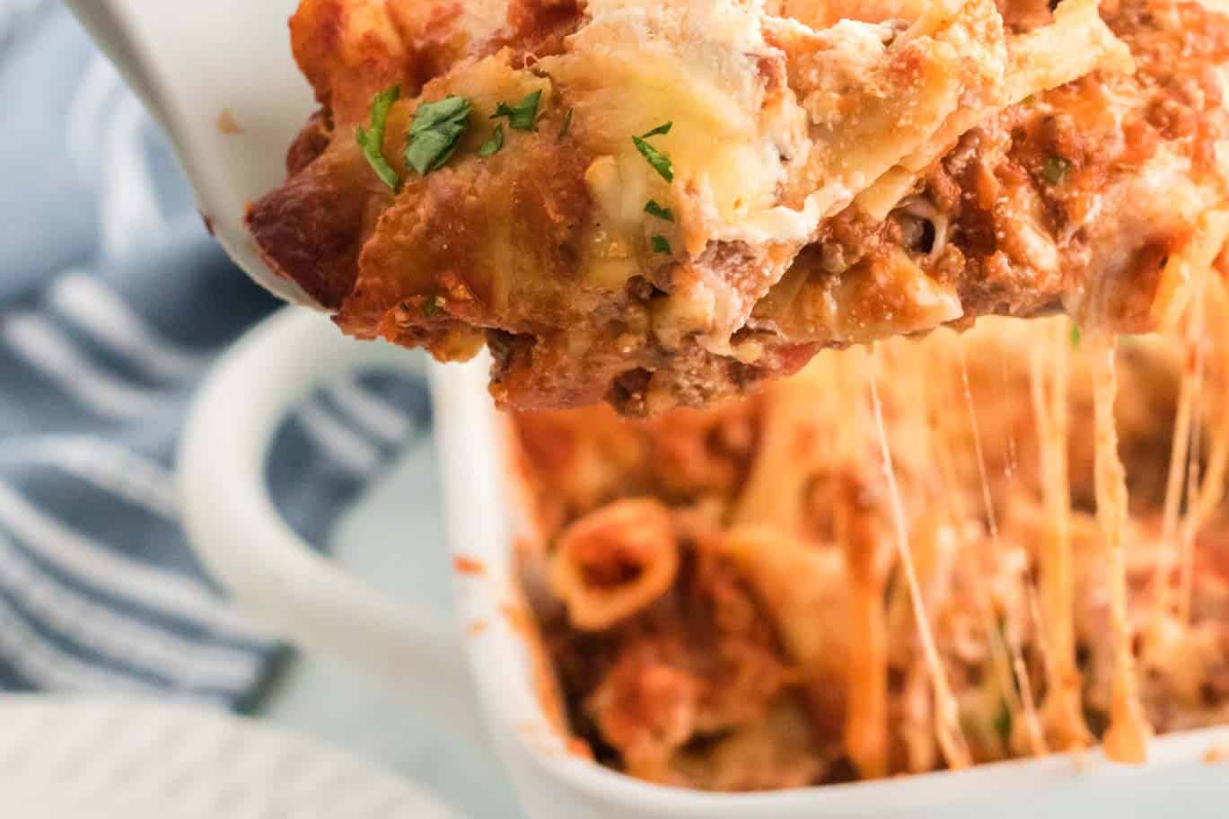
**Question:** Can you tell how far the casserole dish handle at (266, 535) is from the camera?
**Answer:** approx. 374 millimeters

